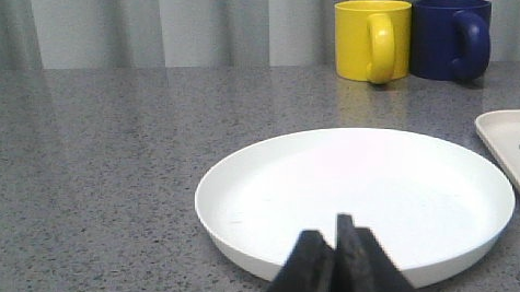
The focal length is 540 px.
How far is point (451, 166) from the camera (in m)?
0.36
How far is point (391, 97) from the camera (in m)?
0.56
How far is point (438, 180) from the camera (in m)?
0.36
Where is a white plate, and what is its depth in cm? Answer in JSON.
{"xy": [354, 197], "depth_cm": 34.9}
